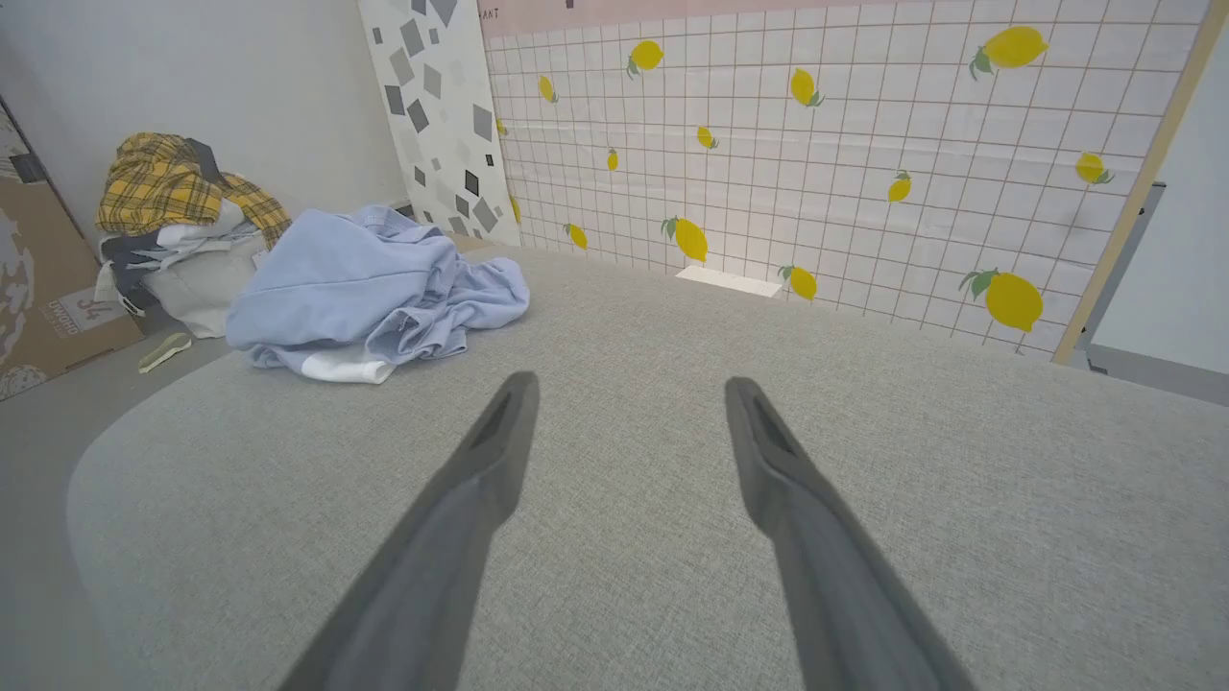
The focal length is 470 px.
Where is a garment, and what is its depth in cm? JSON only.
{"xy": [365, 279], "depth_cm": 37.3}
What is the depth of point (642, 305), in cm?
45.0
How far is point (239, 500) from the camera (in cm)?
29.6
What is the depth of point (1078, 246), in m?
0.67
